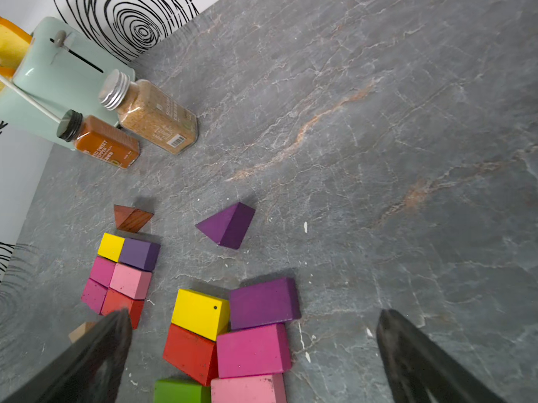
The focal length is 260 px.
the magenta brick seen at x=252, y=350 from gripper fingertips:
130mm.
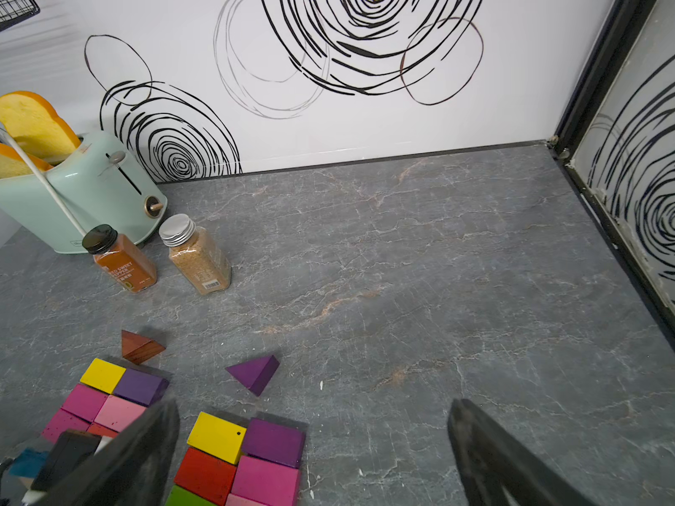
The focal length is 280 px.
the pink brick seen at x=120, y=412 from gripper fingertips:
352mm.
